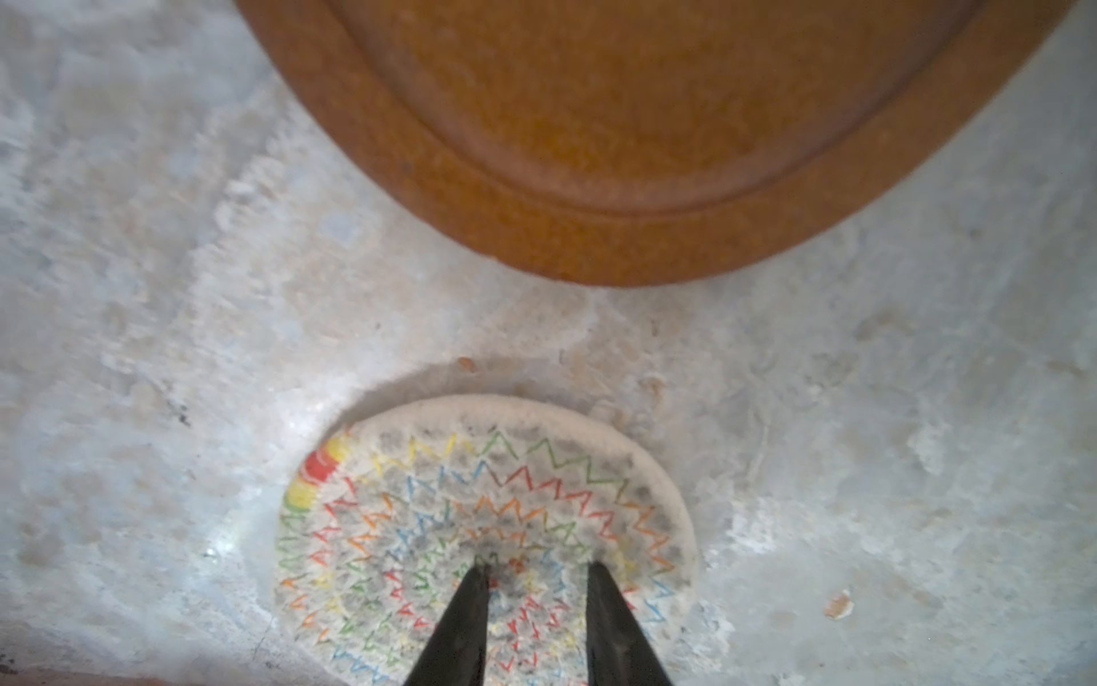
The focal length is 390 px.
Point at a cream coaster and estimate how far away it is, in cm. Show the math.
Position in the image: (487, 510)
Endpoints: (279, 540), (694, 540)
Span in pixels = 694 − 279 = 415 px
Real span ≈ 9.5 cm
Distance = focal length × real span ÷ span in pixels = 390 × 9.5 ÷ 415 = 8.9 cm
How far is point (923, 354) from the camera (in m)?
0.078
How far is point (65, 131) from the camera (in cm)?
6.2
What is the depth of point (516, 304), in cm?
7.4
